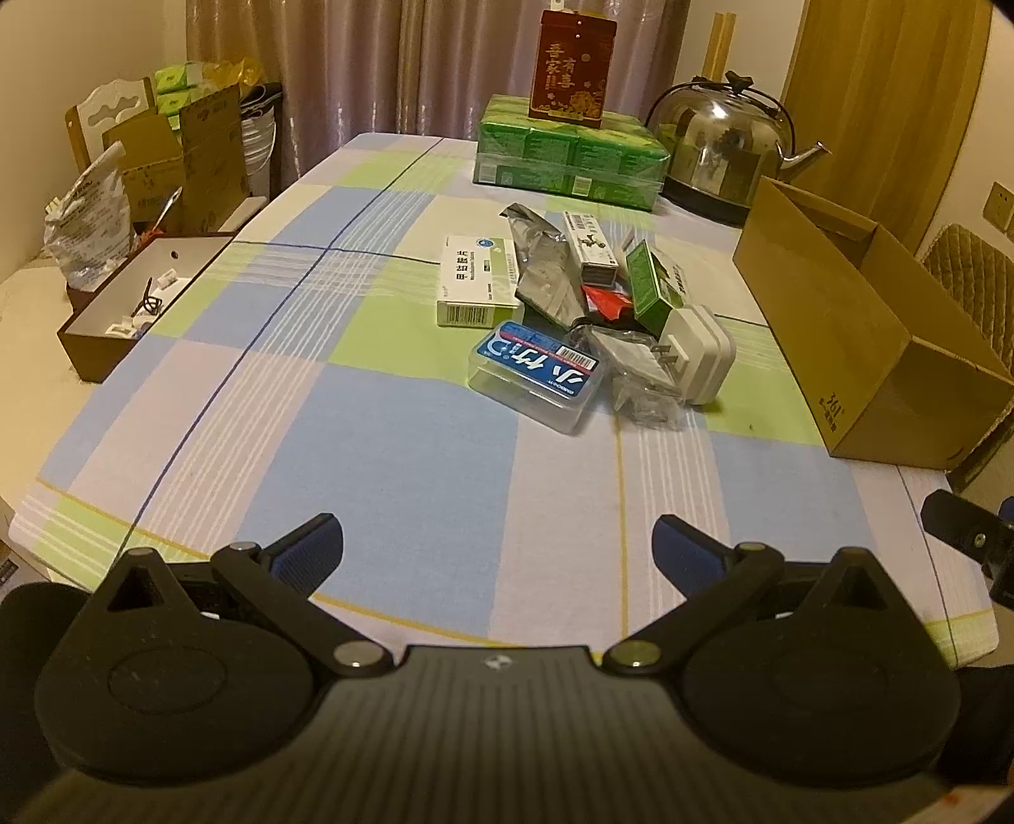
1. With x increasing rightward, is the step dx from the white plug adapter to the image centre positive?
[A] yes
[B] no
[B] no
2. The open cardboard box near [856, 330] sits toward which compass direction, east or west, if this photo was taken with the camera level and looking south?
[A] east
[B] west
[B] west
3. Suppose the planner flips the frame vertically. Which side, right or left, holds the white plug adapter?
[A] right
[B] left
[A] right
